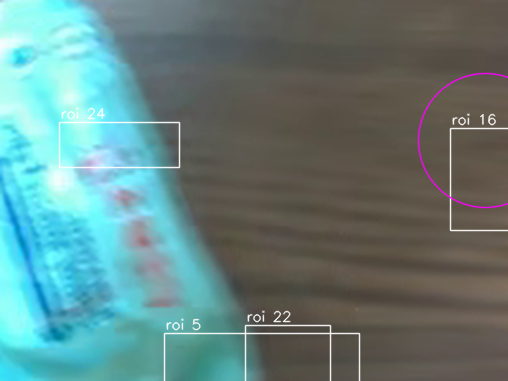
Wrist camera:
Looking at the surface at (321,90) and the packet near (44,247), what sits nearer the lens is the packet near (44,247).
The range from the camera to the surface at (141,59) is 24.7 centimeters.
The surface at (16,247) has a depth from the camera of 19.4 centimeters.
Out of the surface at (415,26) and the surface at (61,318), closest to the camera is the surface at (61,318).
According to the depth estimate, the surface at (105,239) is 19.9 centimeters from the camera.
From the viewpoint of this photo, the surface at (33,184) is 20.1 centimeters away.
